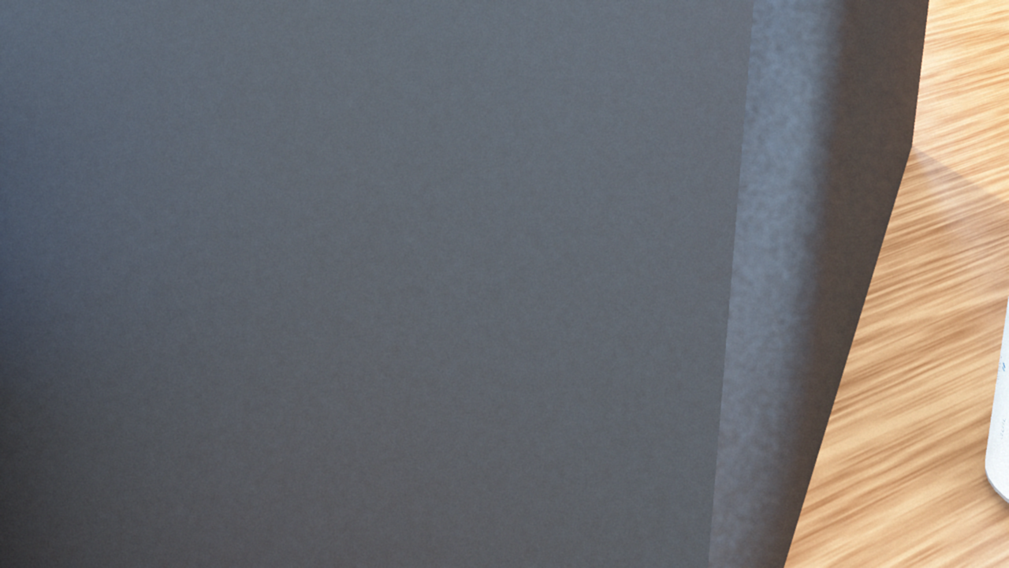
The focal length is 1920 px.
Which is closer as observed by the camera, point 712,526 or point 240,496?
point 712,526

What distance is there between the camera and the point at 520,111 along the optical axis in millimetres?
267

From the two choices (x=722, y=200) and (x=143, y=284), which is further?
(x=143, y=284)

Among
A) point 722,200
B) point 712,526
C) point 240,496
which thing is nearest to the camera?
point 722,200

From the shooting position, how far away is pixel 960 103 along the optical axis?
0.711 metres

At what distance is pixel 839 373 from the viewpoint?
487mm

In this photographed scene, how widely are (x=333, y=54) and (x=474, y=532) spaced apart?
77 millimetres

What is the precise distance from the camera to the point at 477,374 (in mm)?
285

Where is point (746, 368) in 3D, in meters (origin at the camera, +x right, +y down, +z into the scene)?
(0.038, 0.013, 0.299)

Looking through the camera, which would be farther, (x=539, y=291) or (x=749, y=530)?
(x=749, y=530)

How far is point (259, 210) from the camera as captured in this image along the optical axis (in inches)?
11.22

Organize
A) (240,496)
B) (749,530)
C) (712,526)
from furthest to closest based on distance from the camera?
(749,530) > (240,496) > (712,526)

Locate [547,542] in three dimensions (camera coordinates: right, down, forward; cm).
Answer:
(0.7, 3.9, 29.3)

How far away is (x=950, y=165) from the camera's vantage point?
2.125 feet

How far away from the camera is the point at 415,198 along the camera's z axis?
0.277 meters

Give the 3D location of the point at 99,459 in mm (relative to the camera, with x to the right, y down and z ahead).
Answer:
(-65, 28, 311)

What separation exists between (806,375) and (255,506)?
0.457ft

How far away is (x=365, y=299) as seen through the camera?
0.937 ft

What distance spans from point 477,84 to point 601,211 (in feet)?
0.082

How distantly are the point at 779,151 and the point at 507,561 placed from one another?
0.251ft

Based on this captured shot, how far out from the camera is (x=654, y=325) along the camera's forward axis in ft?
0.898

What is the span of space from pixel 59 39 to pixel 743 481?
12.9 cm
